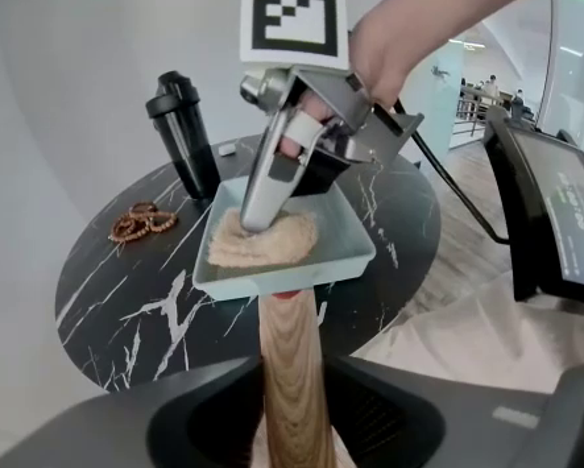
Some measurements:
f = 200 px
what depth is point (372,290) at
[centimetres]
About 17.2 centimetres
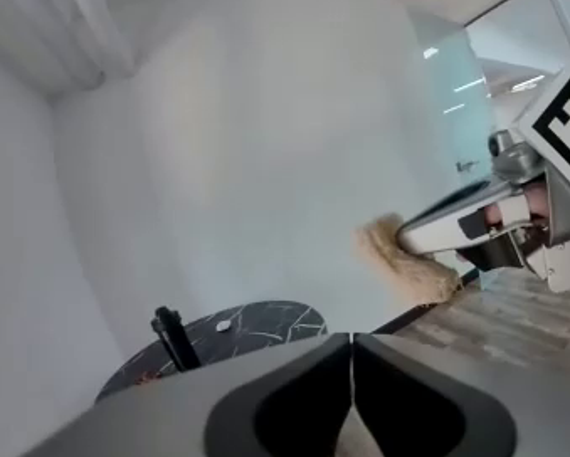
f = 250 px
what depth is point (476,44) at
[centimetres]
About 161.0 centimetres
